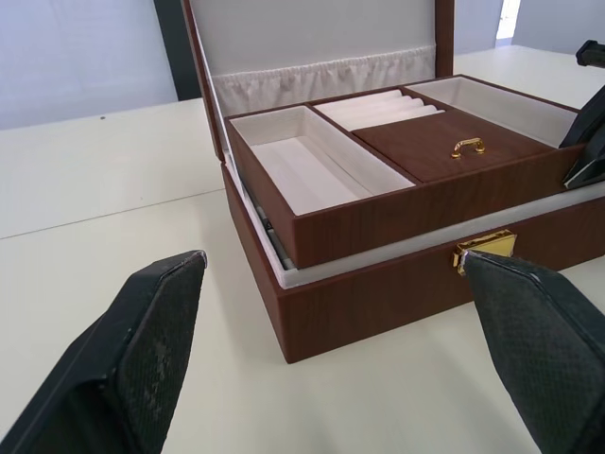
**Question:** I'd like the distance from the camera to pixel (465, 91). I need it in cm.
**Answer:** 32.5 centimeters

**Question:** Relative to pixel (549, 157), how far back does pixel (150, 57) sit? I need it in cm.
**Answer:** 60.6 centimeters

**Question:** How much distance separates the camera from pixel (415, 96)? I need it in cm.
**Answer:** 32.4 centimeters

**Question:** In this picture, how far from the camera is pixel (327, 134)? I need it in cm.
**Answer:** 28.2 centimeters

**Question:** Please verify whether the lens is less than 10 centimeters from pixel (301, 342).
**Answer:** No

**Question:** How far does the camera sit from pixel (499, 227)? I need it in cm.
**Answer:** 19.8 centimeters

**Question:** Can you measure pixel (327, 134) to pixel (415, 96)? I need it in cm.
**Answer:** 10.0 centimeters

